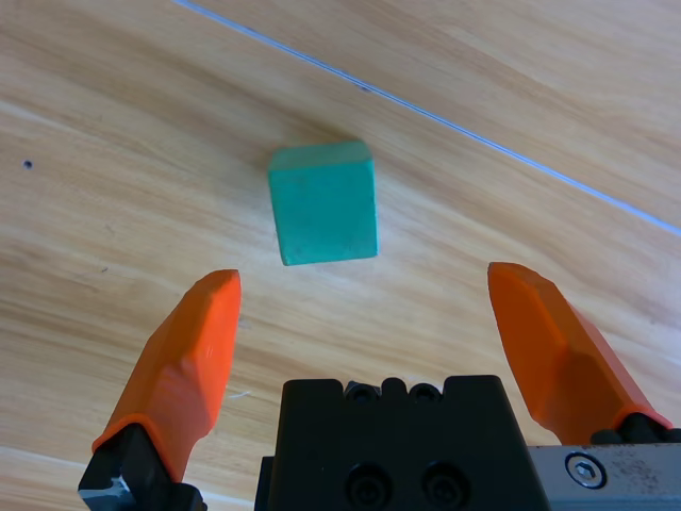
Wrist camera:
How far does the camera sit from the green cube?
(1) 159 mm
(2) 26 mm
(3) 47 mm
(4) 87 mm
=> (1) 159 mm
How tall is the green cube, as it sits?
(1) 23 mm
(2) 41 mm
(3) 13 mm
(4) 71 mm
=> (2) 41 mm
